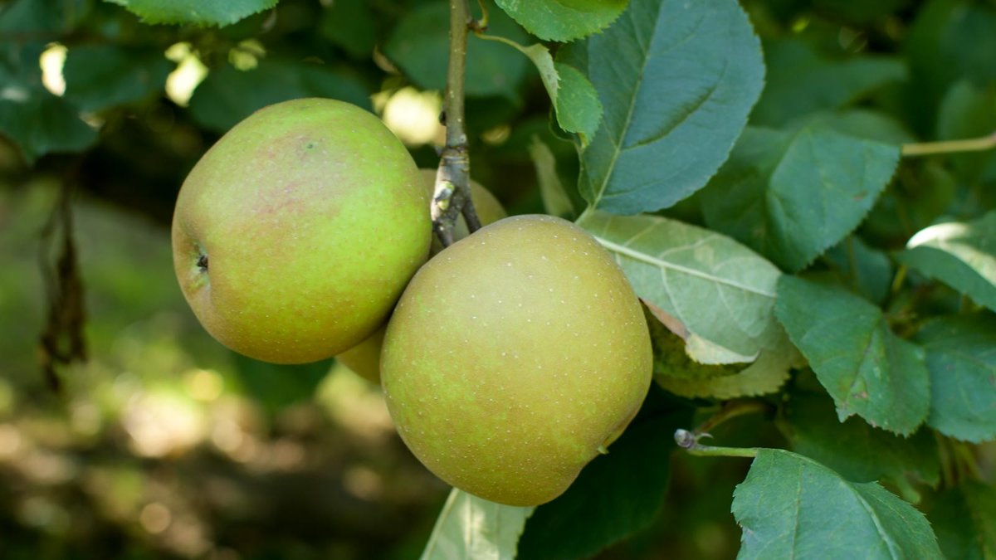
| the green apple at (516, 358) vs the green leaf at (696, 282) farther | the green leaf |
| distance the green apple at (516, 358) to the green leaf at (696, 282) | 0.079 m |
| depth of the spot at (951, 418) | 0.371 m |
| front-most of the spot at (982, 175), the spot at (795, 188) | the spot at (795, 188) |
